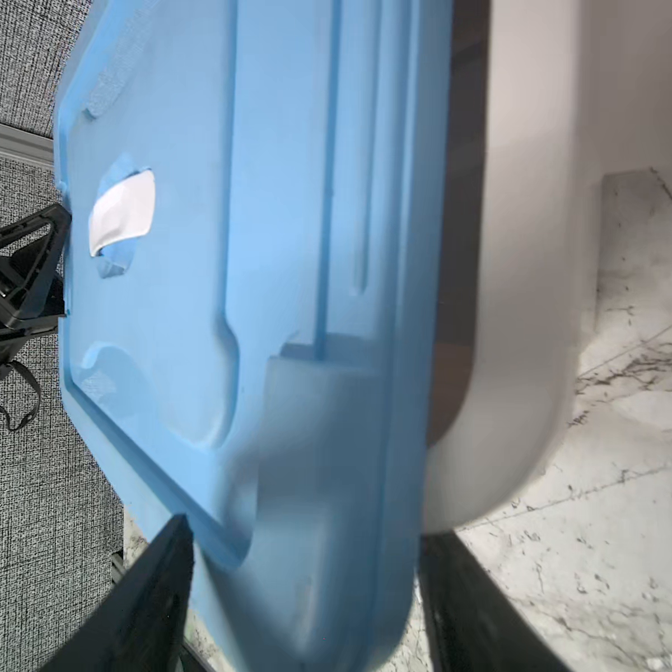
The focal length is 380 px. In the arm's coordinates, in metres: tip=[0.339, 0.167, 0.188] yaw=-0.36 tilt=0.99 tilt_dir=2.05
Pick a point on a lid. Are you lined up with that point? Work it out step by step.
Lid: pixel (270, 233)
Spot straight below the gripper: (293, 537)
Error right in the image ≈ 0.011 m (measured in the arm's xy plane; from this camera angle, the point appears left of the landing spot)
Error up in the image ≈ 0.067 m
Image right, in the arm's axes = (cos(yaw), sin(yaw)) = (cos(-0.36), sin(-0.36)) = (0.936, -0.352)
Image up, in the arm's axes = (-sin(yaw), cos(yaw)) = (0.352, 0.936)
Move = error right × image right + error up × image up = 0.011 × (0.936, -0.352) + 0.067 × (0.352, 0.936) = (0.034, 0.059) m
New position = tip + move = (0.339, 0.167) + (0.034, 0.059) = (0.373, 0.226) m
Distance to move = √(0.034² + 0.059²) = 0.068 m
Lined up (within 0.02 m)? 0.068 ≥ 0.02, so no
